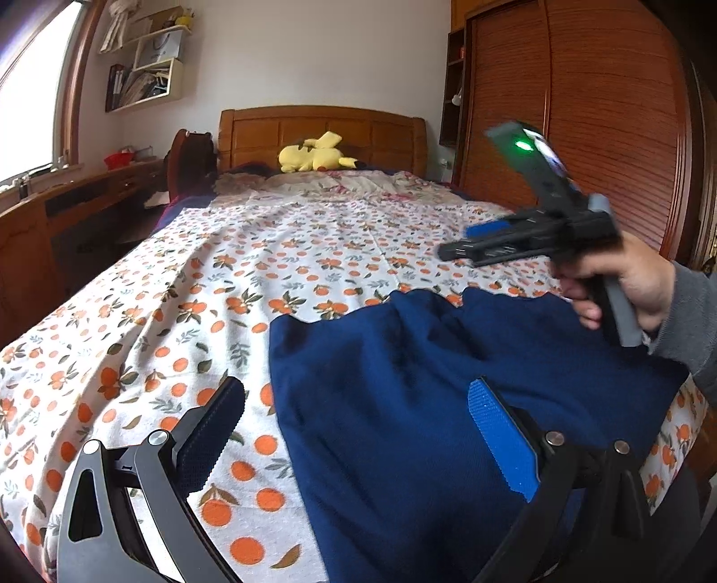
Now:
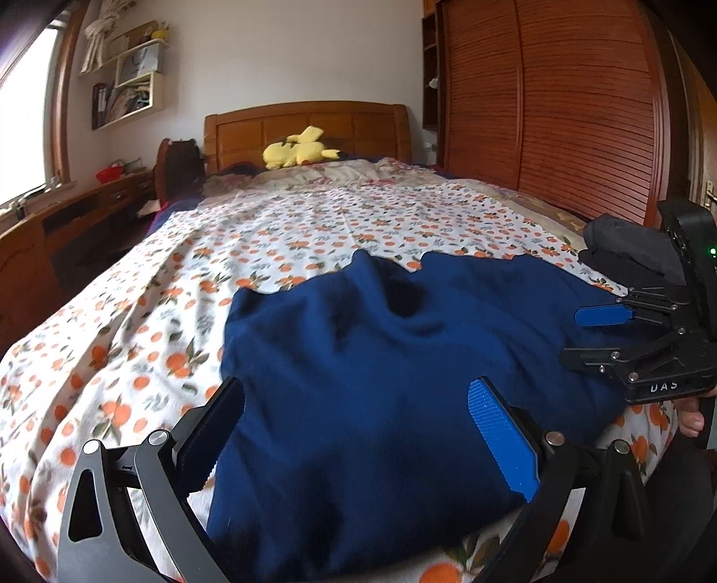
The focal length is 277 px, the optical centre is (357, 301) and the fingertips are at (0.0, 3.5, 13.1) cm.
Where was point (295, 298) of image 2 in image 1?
[349, 334]
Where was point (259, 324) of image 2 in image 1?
[318, 367]
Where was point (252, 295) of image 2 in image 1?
[295, 324]
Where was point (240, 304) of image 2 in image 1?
[285, 336]
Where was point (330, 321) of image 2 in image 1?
[393, 365]
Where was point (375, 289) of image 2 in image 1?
[429, 329]
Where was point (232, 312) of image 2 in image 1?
[276, 345]
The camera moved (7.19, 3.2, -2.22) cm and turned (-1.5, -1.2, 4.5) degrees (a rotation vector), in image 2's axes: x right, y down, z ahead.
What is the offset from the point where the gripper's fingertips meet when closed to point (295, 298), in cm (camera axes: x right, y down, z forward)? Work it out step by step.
Match in image 1: (349, 334)
Lens distortion: small
With the camera's turn undone = (349, 334) rotated by (1.5, 1.2, -4.5) degrees = (357, 327)
Parallax in x = 357 − 295 = 62 px
Pixels from centre = 357 − 357 = 0 px
Depth = (focal length × move right − pixels from centre × move ahead) ÷ parallax = (277 × 7.19 − 0 × (-2.22)) ÷ 62 = (1991.63 − 0) ÷ 62 = 1991.63 ÷ 62 = 32.1 cm
Right of the camera = (x − centre x) × depth ÷ focal length = (295 − 357) × 32.1 ÷ 277 = -7.2 cm
Down from the camera = (y − centre y) × depth ÷ focal length = (298 − 301) × 32.1 ÷ 277 = -0.3 cm
Offset = (right, down, depth) − fingertips = (-7.2, -0.3, 32.1) − (0.0, 3.5, 13.1) = (-7.2, -3.8, 19.0) cm
Would closing now pinch that exact spot? no
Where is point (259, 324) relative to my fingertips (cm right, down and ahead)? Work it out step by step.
Match in image 1: (318, 367)
Lens distortion: small
With the camera's turn undone = (318, 367) rotated by (1.5, 1.2, -4.5) degrees = (329, 362)
Parallax in x = 329 − 259 = 70 px
Pixels from centre = 329 − 357 = -28 px
Depth = (focal length × move right − pixels from centre × move ahead) ÷ parallax = (277 × 7.19 − (-28) × (-2.22)) ÷ 70 = (1991.63 − 62.16) ÷ 70 = 1929.47 ÷ 70 = 27.6 cm
Right of the camera ≈ -10.2 cm
Down from the camera ≈ 2.4 cm
Offset = (right, down, depth) − fingertips = (-10.2, 2.4, 27.6) − (0.0, 3.5, 13.1) = (-10.2, -1.1, 14.5) cm
Would closing now pinch that exact spot? no
